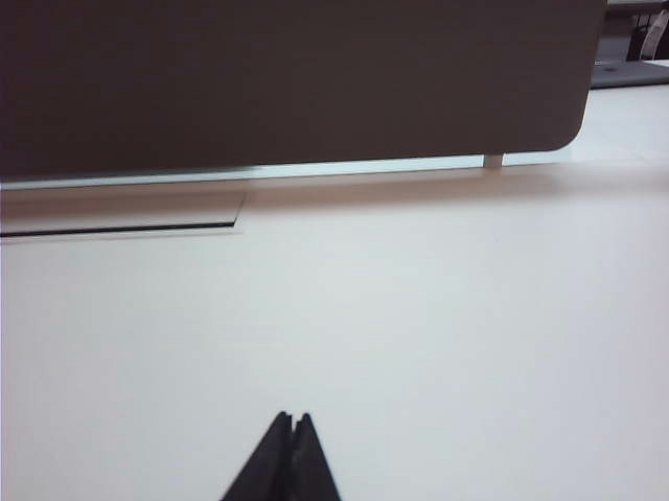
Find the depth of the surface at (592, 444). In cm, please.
26.5

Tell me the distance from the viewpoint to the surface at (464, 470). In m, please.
0.253

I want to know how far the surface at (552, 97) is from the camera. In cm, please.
57.7

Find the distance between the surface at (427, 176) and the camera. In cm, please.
62.1

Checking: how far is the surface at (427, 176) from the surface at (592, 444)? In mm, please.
411

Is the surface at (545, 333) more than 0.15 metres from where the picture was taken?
yes

